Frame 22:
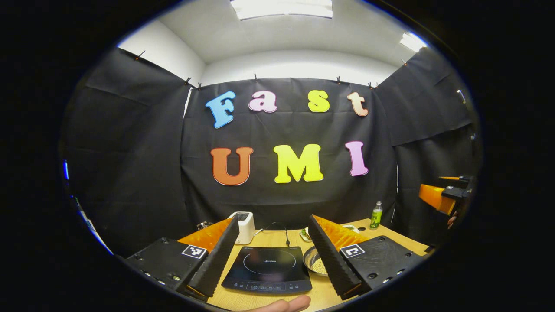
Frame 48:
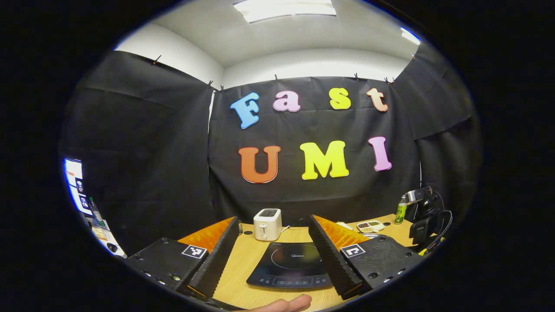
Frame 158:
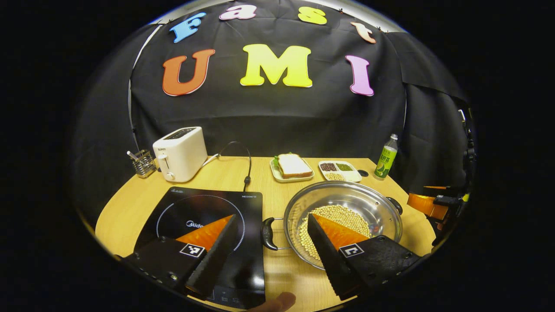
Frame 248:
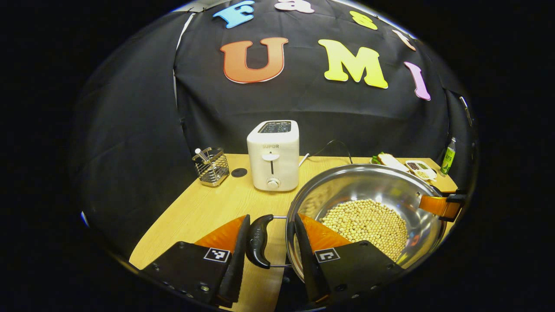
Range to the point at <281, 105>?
55.0 cm
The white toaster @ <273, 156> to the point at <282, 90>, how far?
39.3 cm
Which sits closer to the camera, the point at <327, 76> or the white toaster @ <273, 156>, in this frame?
The white toaster @ <273, 156>
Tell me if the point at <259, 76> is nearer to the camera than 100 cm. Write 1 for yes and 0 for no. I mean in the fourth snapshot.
1
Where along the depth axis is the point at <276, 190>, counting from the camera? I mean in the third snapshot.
39.0 cm
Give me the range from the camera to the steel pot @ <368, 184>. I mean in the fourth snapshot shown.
22.6 cm
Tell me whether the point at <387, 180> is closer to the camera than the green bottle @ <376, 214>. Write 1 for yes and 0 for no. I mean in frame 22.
0
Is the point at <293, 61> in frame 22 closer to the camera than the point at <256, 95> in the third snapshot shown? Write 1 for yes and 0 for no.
0
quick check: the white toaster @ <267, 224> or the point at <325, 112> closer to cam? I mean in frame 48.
The white toaster @ <267, 224>
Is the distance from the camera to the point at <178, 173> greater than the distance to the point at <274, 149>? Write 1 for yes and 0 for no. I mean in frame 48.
0
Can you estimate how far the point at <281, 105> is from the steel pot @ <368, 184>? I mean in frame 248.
47.8 cm
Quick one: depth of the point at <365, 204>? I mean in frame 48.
80.4 cm
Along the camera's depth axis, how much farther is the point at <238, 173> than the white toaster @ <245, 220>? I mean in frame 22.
32.5 cm
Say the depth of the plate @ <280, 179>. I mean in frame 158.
41.9 cm
